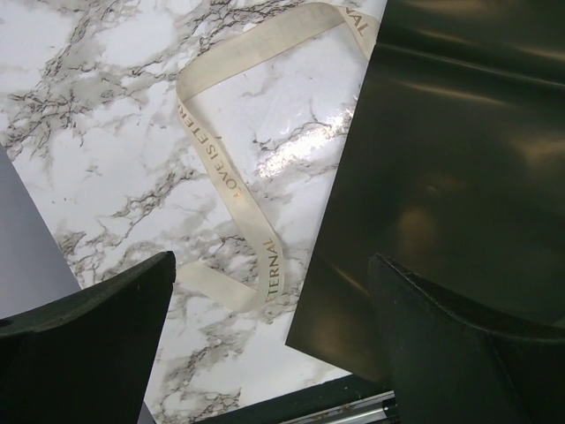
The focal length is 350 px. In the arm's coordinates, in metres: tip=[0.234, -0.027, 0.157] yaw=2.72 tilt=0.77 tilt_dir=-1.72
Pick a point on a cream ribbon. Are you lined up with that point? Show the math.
Cream ribbon: pixel (293, 26)
Spot straight below the gripper: (320, 215)
Offset right in the picture ≈ -0.022 m
Offset up in the picture ≈ 0.147 m
Picture right, in the arm's axes = (cos(yaw), sin(yaw)) = (cos(2.72), sin(2.72)) = (-0.912, 0.409)
Picture up, in the arm's axes = (-sin(yaw), cos(yaw)) = (-0.409, -0.912)
Move = offset right * picture right + offset up * picture up = -0.022 * (-0.912, 0.409) + 0.147 * (-0.409, -0.912) = (-0.040, -0.143) m
Target = tip + move = (0.234, -0.027) + (-0.040, -0.143) = (0.194, -0.170) m
Length of the move = sqrt((-0.040)^2 + (-0.143)^2) = 0.148 m
Lined up (within 0.02 m)? 0.148 >= 0.02, so no
